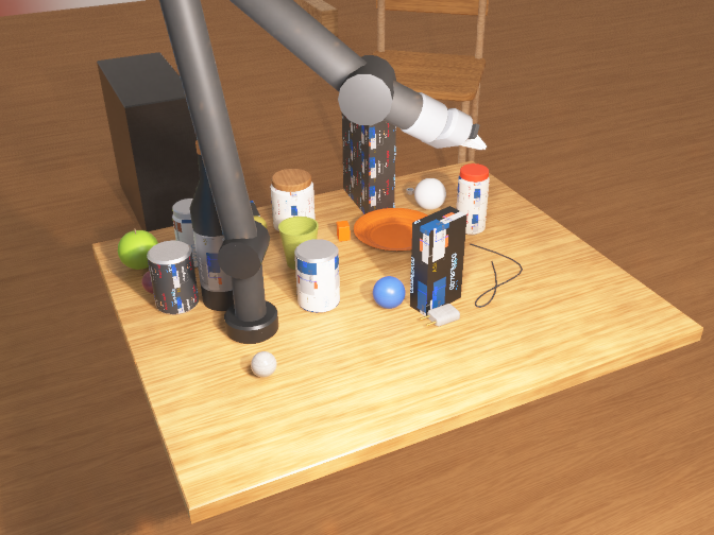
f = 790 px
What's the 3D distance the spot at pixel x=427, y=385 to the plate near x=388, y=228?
Approx. 0.48 m.
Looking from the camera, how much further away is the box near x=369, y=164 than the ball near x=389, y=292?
Approx. 0.23 m.
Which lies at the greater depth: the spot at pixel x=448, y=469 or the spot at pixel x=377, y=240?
The spot at pixel x=448, y=469.
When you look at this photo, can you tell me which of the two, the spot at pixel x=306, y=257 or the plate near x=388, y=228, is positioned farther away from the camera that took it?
The plate near x=388, y=228.
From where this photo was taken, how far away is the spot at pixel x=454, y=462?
Approx. 1.90 m.
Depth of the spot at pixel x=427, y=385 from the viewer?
Approx. 1.21 m.
